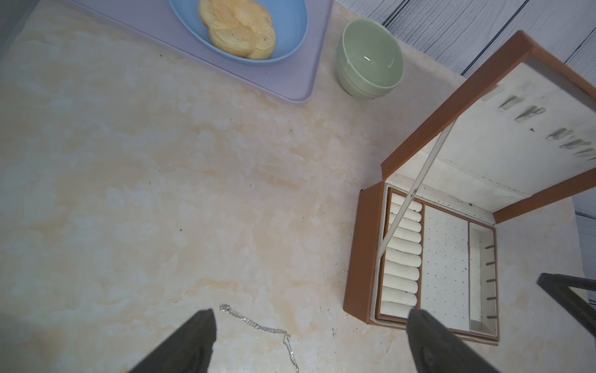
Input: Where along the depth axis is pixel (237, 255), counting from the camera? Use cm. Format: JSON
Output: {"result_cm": 26.0}
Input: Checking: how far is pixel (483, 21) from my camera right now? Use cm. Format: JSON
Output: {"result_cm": 41.2}
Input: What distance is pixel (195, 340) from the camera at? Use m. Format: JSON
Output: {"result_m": 0.076}
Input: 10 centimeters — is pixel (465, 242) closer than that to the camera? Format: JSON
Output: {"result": false}
